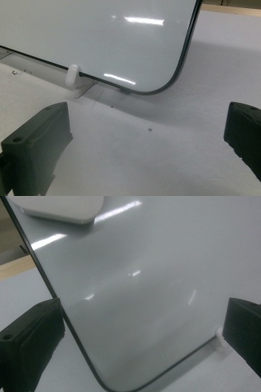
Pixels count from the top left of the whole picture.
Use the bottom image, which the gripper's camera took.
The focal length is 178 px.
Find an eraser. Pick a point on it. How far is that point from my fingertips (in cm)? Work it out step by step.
Where the fingertips would meet: at (139, 305), depth ≈ 11.4 cm
Eraser: at (60, 206), depth ≈ 12.7 cm
Forward = object depth − fingertip depth = 12.7 − 11.4 = 1.3 cm
Right of the fingertips ≈ -5.6 cm
Down from the fingertips ≈ -7.1 cm
Total distance = √(forward² + right² + down²) = √(1.3² + (-5.6)² + (-7.1)²) = 9.1 cm
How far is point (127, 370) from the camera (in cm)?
15.2
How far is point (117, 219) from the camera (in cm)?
14.3
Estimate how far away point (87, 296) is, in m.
0.138
